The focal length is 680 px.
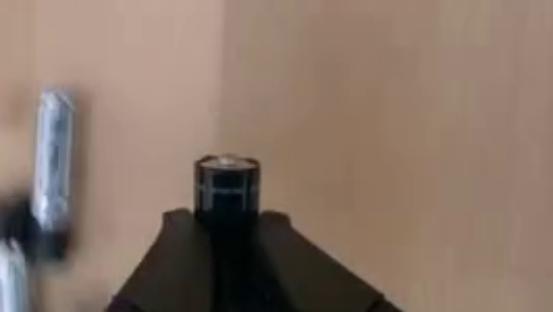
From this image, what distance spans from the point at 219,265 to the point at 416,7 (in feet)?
0.303

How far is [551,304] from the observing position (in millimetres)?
170

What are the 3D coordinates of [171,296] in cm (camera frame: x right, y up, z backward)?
(-1.2, -1.5, -7.4)

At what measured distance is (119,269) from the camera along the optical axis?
6.85 inches

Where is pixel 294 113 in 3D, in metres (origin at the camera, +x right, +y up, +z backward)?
(0.004, 0.010, -0.166)

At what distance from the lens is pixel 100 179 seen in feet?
0.560

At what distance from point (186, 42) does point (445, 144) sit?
0.067 metres

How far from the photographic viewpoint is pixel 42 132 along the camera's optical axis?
0.530ft

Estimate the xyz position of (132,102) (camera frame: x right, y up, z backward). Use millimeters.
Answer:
(-37, 13, -168)

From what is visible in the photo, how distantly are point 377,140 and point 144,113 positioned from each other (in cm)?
5.8

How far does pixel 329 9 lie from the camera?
16.2 cm

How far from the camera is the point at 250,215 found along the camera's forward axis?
0.335ft

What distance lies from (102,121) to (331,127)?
0.057 meters

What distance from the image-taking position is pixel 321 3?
0.532 feet

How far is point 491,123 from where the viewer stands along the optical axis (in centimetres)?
16.5

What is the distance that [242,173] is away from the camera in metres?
0.101

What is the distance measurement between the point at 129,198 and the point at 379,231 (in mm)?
63

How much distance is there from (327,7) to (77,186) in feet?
0.254
